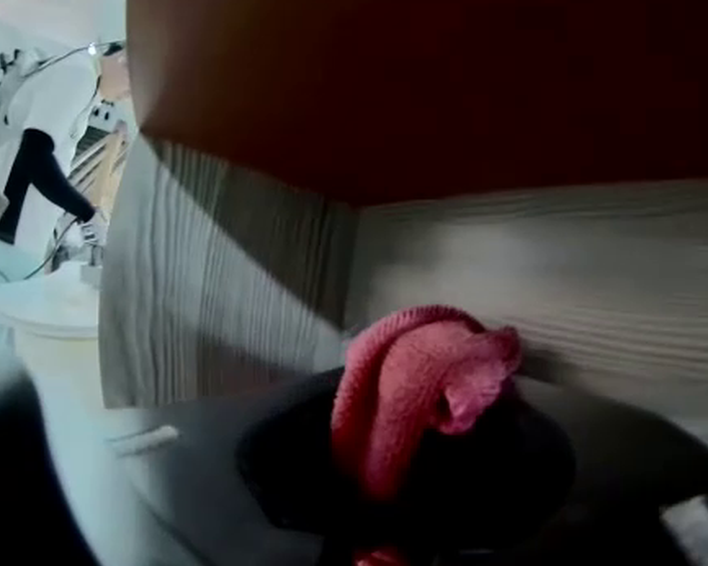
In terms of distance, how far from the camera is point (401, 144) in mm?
72

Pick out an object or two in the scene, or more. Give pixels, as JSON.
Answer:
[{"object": "pink-red cloth", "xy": [421, 385]}]

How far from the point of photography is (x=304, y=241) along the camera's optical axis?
0.474 feet

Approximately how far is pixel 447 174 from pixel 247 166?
0.311 ft

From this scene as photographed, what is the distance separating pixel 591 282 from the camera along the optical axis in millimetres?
62

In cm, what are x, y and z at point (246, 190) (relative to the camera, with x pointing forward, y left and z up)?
(11.8, 5.6, 4.4)

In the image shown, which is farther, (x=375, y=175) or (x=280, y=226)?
(x=280, y=226)

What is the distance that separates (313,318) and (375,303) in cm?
3.9

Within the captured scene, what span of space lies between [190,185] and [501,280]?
0.143m

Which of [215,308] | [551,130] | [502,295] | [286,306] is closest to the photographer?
[551,130]

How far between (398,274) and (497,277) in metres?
0.055

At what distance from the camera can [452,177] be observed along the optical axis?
8.8cm

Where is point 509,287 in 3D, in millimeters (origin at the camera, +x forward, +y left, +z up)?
(87, -61, -4)

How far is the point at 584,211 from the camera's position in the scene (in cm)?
6.3

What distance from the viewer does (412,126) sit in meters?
0.061

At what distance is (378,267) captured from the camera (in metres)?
0.146

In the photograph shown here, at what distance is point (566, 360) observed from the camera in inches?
2.72

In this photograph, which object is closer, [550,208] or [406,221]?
[550,208]
